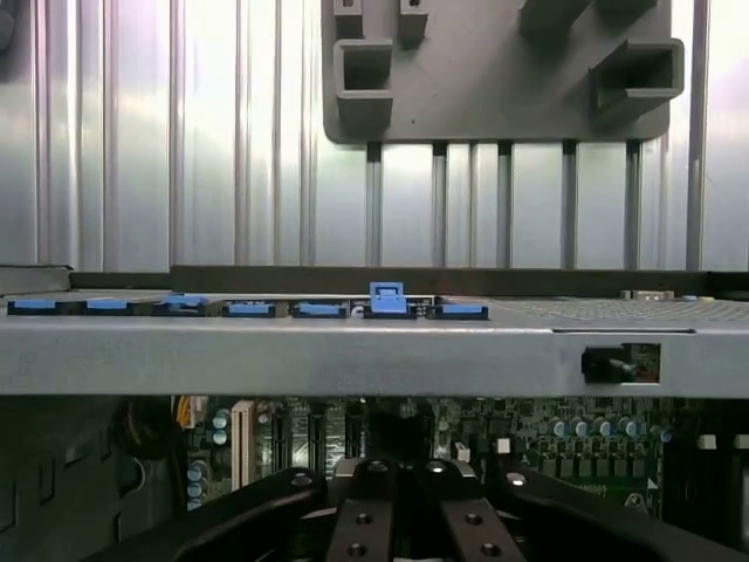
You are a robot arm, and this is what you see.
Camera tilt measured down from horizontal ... 88°
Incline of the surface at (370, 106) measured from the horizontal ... 86°
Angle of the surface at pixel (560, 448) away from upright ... 88°
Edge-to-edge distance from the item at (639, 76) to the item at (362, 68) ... 11.7 cm
